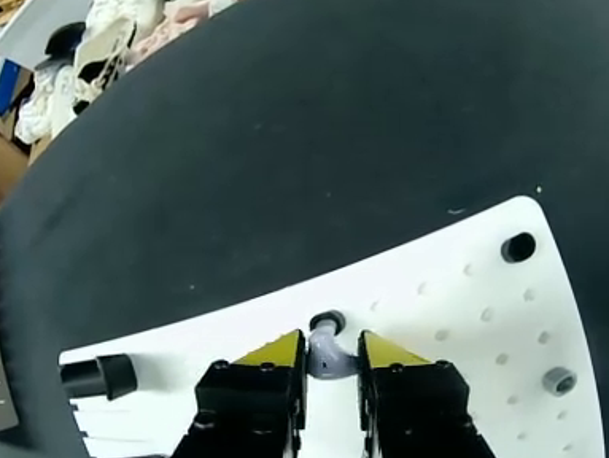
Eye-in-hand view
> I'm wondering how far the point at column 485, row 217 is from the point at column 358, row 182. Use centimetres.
Roughly 5.8 centimetres in a straight line.
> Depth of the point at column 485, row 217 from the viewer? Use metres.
That's 0.122 metres.
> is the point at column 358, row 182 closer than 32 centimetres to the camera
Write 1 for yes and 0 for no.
1
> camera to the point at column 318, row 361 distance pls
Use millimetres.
93 millimetres.
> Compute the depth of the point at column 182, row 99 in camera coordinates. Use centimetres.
I'd say 18.9 centimetres.
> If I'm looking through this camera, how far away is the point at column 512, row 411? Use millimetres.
104 millimetres, roughly.
